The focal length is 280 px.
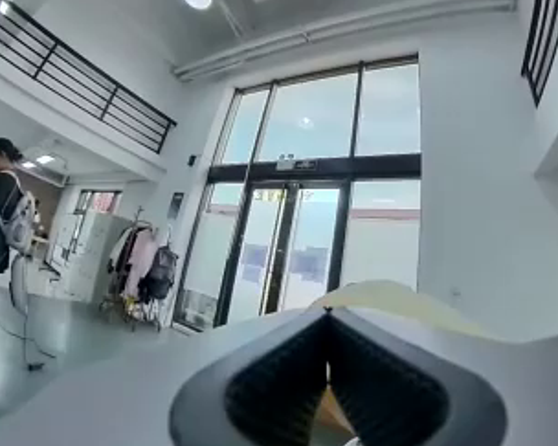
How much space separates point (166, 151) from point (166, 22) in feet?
8.44

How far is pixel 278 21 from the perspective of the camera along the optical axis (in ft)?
14.10

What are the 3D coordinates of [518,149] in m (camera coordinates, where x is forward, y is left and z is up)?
(2.116, -2.405, 0.662)

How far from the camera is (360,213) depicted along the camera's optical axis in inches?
127.33

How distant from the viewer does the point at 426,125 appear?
270.4cm

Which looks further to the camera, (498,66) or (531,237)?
(498,66)

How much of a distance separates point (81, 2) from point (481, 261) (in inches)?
260.84

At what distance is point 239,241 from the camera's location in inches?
158.32

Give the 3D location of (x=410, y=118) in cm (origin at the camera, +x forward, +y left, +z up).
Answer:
(309.1, -166.0, 130.5)

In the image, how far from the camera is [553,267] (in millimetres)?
1806

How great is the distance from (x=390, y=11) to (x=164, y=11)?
425.1 centimetres

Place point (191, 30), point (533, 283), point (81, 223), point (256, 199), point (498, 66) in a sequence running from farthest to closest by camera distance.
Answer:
point (81, 223)
point (191, 30)
point (256, 199)
point (498, 66)
point (533, 283)

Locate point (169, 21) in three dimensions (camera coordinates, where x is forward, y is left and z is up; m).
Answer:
(4.483, 2.299, 3.862)

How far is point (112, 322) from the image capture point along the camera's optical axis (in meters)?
3.57

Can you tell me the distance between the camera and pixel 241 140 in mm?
4633

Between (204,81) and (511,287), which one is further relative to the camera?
(204,81)

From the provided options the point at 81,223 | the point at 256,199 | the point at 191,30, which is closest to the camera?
the point at 256,199

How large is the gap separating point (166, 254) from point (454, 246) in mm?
3452

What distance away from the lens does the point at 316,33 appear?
11.633ft

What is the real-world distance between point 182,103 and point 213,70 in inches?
41.49

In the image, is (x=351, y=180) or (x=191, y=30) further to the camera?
(x=191, y=30)

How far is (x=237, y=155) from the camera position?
457.4cm

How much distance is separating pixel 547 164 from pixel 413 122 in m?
1.69
